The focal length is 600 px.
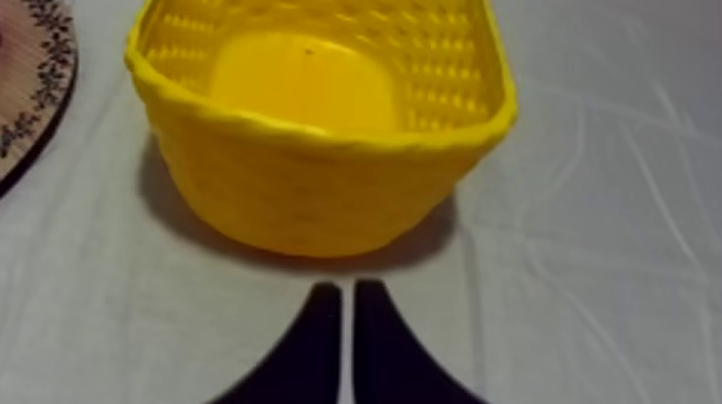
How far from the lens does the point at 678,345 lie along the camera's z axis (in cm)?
33.6

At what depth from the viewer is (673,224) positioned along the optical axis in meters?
0.409

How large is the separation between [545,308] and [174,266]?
0.206 m

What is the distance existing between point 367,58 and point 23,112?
238mm

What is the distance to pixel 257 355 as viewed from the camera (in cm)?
26.9

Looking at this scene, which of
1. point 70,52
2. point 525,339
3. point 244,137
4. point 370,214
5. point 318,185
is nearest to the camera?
point 244,137

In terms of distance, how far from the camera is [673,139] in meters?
0.485

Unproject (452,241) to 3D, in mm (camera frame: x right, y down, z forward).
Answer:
(53, 23, 343)

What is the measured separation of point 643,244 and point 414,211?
0.202 meters

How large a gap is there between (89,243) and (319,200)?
12.5 centimetres

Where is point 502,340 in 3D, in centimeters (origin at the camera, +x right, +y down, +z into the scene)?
(7.6, 7.5, 30.9)

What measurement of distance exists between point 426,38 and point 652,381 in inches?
10.39

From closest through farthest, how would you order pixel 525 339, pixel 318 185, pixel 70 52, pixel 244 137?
pixel 244 137 < pixel 318 185 < pixel 525 339 < pixel 70 52

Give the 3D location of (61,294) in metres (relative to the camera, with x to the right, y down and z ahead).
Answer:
(-0.144, 0.045, 0.258)

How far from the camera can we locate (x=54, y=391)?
22.9cm

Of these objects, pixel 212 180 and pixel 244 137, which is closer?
pixel 244 137

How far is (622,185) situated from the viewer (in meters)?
0.420

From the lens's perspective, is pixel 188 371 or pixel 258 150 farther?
pixel 188 371

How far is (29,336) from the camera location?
24.1 cm

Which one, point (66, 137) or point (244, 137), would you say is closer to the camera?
point (244, 137)

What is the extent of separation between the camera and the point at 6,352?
0.232 meters

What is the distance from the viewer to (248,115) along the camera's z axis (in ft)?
0.712

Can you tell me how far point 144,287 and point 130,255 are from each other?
2.0 centimetres
